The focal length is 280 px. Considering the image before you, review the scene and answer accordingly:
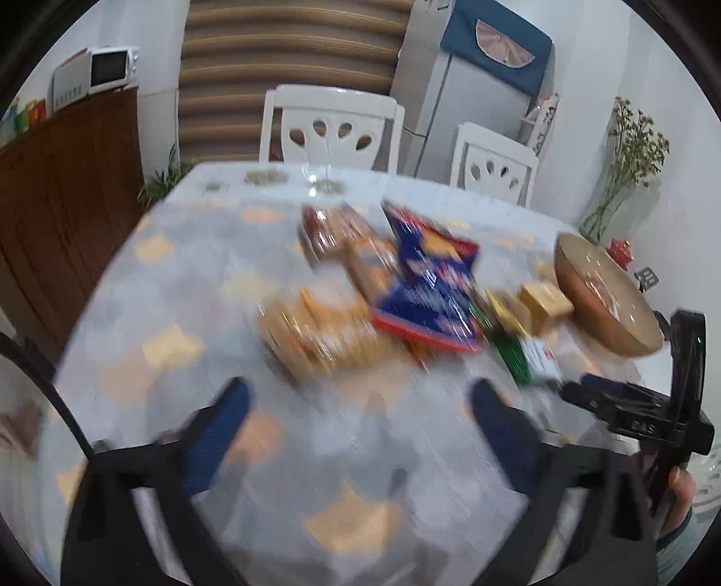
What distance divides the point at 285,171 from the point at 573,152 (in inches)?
35.91

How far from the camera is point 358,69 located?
3.781 ft

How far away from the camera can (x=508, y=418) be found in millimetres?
78

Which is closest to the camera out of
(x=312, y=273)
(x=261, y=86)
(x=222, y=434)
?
(x=222, y=434)

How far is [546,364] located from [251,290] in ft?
0.959

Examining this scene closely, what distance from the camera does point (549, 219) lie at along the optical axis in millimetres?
675

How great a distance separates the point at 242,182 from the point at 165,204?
5.73 inches

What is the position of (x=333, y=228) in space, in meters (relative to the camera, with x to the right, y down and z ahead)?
(-0.025, -0.075, 0.277)

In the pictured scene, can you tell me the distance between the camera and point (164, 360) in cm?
17.0

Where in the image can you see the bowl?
(604, 293)

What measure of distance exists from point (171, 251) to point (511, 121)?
1365mm

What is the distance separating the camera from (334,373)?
0.199 meters

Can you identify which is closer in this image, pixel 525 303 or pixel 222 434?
pixel 222 434

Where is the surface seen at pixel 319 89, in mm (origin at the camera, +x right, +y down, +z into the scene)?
(-92, -513, 520)

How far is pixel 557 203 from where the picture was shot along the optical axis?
0.733 m

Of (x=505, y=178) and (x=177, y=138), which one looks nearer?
(x=505, y=178)

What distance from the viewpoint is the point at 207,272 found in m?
0.242

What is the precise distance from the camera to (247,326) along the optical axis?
21.1cm
